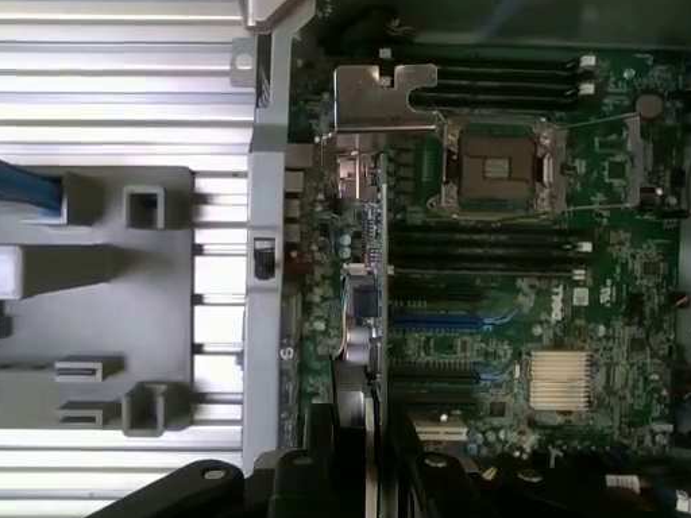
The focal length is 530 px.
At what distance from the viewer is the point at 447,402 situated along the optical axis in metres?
0.40

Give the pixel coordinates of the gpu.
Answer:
(373, 332)

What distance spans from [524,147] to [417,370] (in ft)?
0.60

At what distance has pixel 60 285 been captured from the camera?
0.32 m

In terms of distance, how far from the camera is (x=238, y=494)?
98 mm

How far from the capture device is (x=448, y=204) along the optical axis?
39.9 cm

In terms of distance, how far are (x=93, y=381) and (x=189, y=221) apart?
14.0 cm

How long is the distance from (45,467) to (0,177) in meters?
0.25

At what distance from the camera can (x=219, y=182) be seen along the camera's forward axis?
1.360 feet

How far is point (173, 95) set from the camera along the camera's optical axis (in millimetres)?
412

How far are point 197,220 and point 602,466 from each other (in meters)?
0.36

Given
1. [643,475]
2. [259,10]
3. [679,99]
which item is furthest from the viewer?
[679,99]

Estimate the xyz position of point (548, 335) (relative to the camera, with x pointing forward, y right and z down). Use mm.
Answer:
(407, 153, 57)

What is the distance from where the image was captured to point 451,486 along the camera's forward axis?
0.321 feet

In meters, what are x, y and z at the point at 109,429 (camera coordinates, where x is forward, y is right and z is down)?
(0.398, -0.181, 0.131)

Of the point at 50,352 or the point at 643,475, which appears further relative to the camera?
the point at 50,352

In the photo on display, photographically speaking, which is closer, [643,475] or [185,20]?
[643,475]

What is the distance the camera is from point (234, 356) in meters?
0.42

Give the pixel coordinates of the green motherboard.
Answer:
(522, 308)
